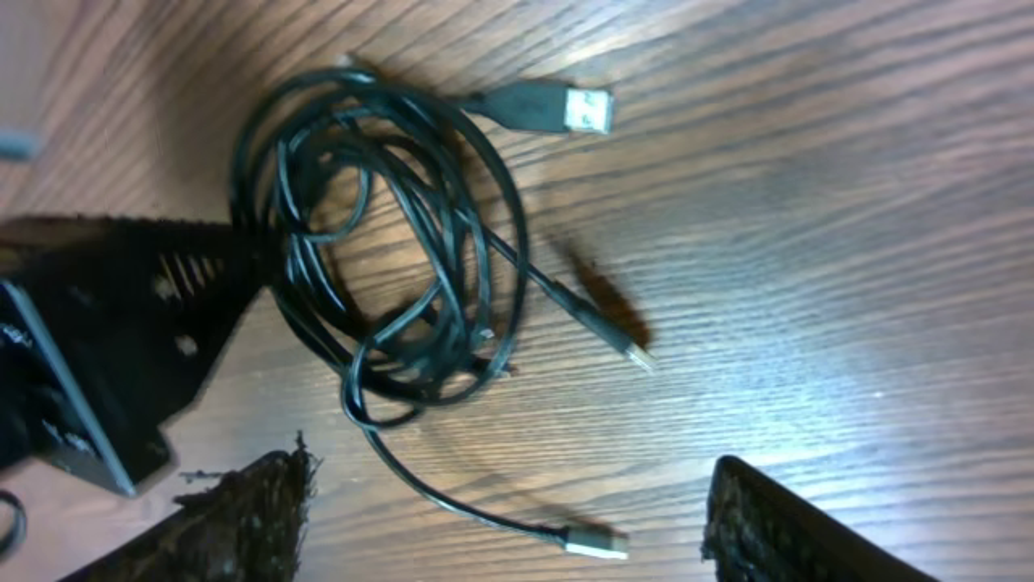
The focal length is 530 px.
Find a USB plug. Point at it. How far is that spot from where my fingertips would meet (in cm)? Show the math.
Where the fingertips would meet: at (511, 480), depth ≈ 9.5 cm
USB plug: at (533, 105), depth ≈ 17.3 cm
Forward = object depth - fingertip depth = 17.3 - 9.5 = 7.8 cm
Right of the fingertips ≈ 0.7 cm
Down from the fingertips ≈ -9.5 cm
Straight-line distance = √(forward² + right² + down²) = √(7.8² + 0.7² + (-9.5)²) = 12.3 cm
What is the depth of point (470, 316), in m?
0.215
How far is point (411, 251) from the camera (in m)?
0.218
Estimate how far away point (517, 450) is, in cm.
24.7
